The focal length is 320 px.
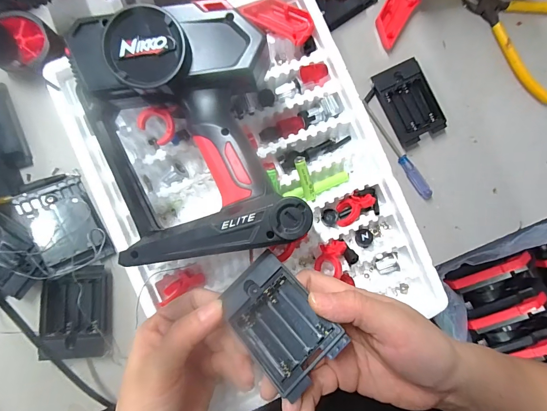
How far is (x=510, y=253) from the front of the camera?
1.453 ft

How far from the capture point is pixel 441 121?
0.326m

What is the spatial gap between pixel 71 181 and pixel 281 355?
0.853ft

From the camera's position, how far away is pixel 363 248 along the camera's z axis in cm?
30.9

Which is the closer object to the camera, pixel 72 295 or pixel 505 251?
pixel 72 295

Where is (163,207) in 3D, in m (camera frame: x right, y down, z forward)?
(-0.104, 0.002, 0.315)

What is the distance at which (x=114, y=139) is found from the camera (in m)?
0.259

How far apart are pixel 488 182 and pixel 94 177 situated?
0.397 meters

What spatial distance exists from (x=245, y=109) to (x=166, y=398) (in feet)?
0.781

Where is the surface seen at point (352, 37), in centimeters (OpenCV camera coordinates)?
(8.9, -18.6, 34.7)

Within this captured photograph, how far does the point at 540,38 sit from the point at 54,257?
56.1cm

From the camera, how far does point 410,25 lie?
13.49 inches

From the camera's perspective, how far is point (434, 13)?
0.342 metres

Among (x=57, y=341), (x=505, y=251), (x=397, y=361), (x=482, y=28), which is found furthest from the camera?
(x=505, y=251)

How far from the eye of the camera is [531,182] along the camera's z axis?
0.334 m

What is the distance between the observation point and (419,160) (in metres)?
0.333

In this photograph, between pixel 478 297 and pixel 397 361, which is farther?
pixel 478 297

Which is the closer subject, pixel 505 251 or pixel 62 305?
pixel 62 305

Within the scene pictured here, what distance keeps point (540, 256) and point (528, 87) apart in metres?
0.479

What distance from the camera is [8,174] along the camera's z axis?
31.4 centimetres

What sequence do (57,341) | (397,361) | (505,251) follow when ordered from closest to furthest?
(397,361)
(57,341)
(505,251)

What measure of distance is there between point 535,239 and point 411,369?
38.2 centimetres

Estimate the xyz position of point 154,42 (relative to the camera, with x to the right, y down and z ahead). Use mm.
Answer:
(-80, -111, 225)
